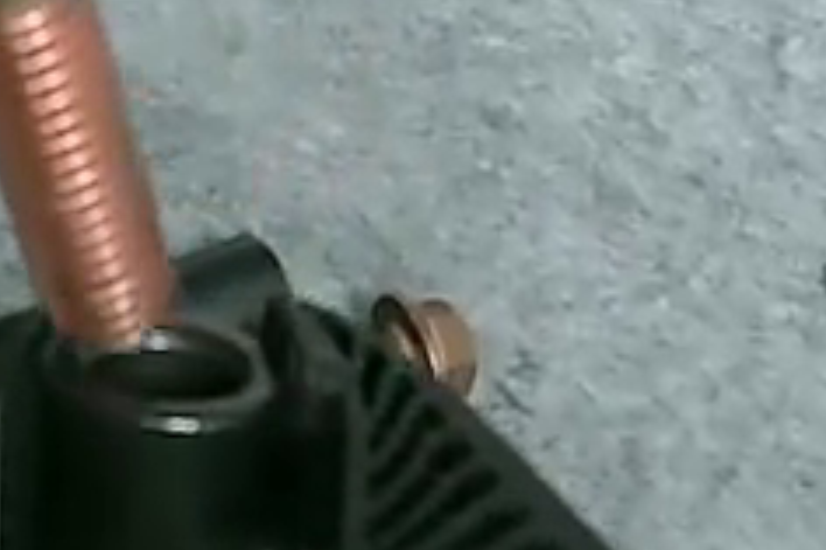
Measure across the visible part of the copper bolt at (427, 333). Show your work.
Real span ≈ 1.8 cm
Edges: (378, 300), (477, 366)
Span in pixels = √((477 - 378)² + (366 - 300)²) = 119 px
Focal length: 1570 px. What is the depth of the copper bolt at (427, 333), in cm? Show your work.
Distance from the camera = focal length · real span / span in pixels = 1570 · 1.8 / 119 = 23.7 cm
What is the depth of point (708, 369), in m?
0.257
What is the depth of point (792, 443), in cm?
25.0
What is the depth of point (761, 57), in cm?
32.0
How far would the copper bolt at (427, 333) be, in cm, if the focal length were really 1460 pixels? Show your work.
Distance from the camera = focal length · real span / span in pixels = 1460 · 1.8 / 119 = 22.1 cm
